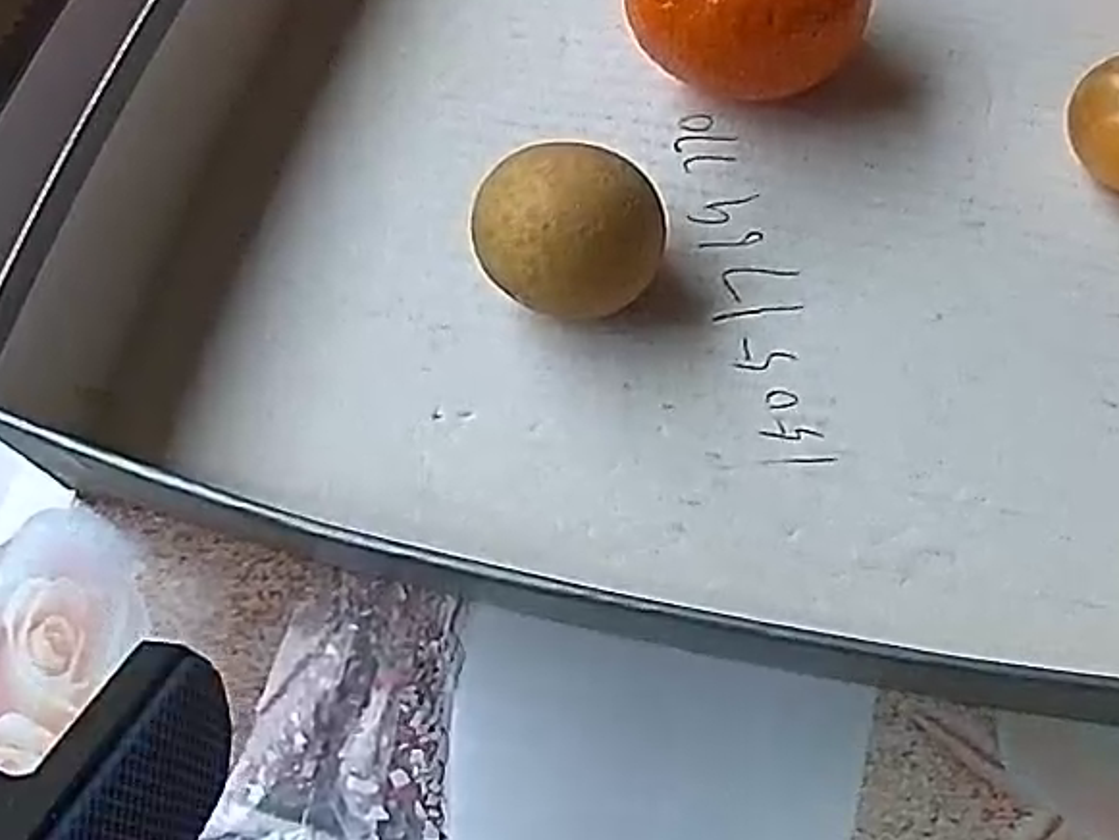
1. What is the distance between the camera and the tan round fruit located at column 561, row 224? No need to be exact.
The tan round fruit located at column 561, row 224 appears at a camera distance of 16cm.
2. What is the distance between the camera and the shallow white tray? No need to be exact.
The shallow white tray appears at a camera distance of 17cm.
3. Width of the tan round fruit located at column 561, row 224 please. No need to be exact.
The real-world width of the tan round fruit located at column 561, row 224 is close to 3cm.
